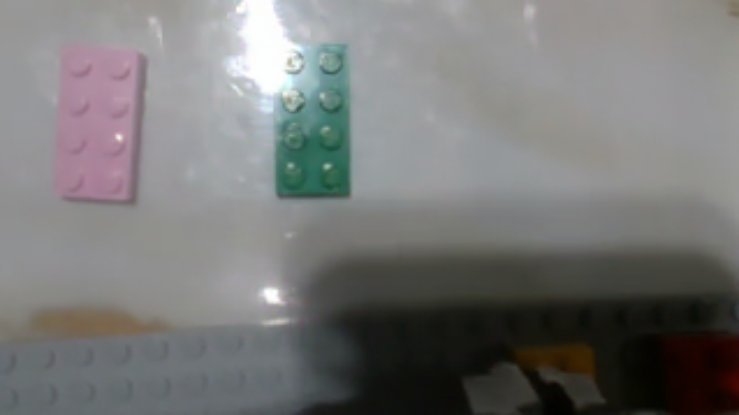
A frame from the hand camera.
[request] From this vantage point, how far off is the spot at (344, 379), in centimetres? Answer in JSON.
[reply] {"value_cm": 22.8}
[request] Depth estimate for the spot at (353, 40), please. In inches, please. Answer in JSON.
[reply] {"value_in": 9.0}
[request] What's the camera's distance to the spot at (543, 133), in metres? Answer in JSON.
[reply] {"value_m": 0.231}
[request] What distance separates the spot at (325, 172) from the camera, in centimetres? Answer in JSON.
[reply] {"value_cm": 22.1}
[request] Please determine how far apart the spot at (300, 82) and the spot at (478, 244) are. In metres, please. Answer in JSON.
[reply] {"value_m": 0.053}
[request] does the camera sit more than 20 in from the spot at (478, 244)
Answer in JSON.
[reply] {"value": false}
